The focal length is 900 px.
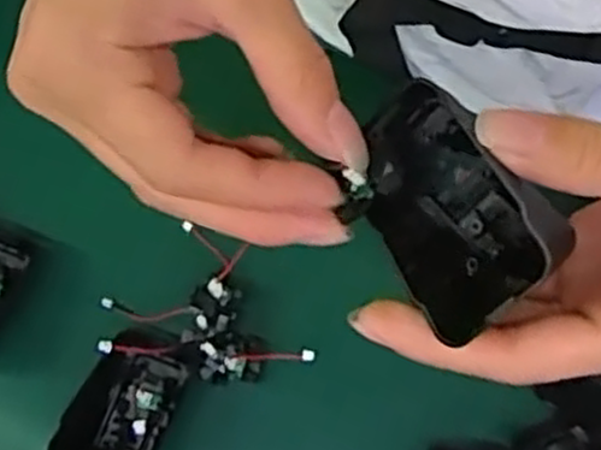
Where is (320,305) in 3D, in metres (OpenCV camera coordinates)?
(0.011, 0.039, 0.454)

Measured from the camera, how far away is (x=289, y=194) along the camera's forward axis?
25.0 cm

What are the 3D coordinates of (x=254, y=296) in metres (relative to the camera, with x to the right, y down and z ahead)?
(-0.022, 0.035, 0.454)

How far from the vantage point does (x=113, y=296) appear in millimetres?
460

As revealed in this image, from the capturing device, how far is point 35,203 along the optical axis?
476 mm

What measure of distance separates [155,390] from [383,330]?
0.209 meters

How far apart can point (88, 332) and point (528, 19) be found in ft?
0.867

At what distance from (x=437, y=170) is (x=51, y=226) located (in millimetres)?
261

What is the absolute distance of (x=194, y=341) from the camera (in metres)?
0.437

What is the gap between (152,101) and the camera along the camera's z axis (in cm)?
23.5

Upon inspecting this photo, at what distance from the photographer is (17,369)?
45.4cm

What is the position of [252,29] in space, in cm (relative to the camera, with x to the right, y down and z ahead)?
(-1.3, -5.3, 24.1)

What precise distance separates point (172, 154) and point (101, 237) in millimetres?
246

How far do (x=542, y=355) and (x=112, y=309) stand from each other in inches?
10.25

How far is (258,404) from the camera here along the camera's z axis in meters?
0.444

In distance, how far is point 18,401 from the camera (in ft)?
1.479

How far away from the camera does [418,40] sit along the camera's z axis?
0.397 metres

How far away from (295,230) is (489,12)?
12.9cm
